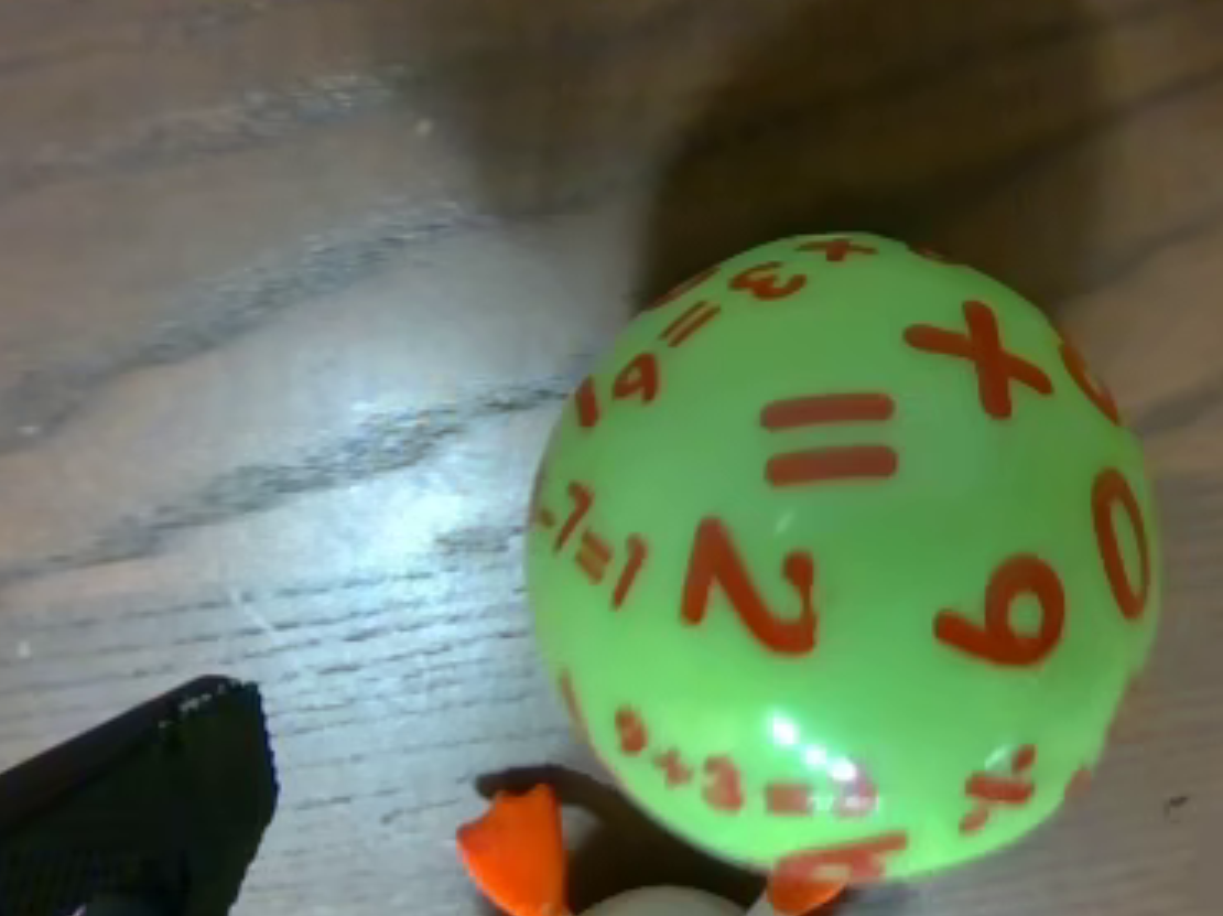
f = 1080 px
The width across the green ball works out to 2.2 inches.
